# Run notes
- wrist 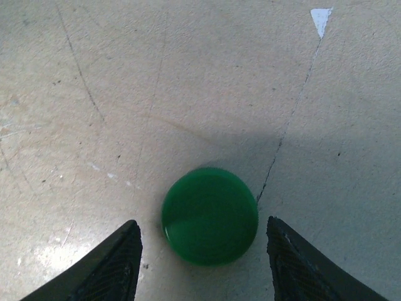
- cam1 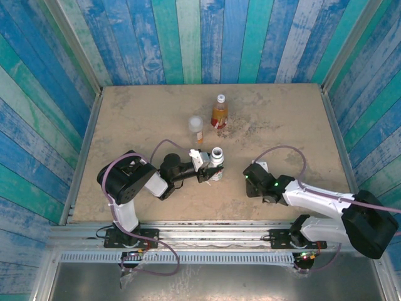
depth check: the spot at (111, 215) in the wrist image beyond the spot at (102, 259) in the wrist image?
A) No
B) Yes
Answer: B)
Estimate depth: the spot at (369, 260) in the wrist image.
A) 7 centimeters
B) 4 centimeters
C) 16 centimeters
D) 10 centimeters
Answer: D)
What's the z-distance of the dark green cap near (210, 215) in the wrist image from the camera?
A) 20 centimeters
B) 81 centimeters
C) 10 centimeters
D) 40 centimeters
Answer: C)
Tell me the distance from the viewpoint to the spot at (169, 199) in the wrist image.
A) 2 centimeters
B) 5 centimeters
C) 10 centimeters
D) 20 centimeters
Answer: C)
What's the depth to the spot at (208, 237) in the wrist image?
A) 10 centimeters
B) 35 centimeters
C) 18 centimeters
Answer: A)
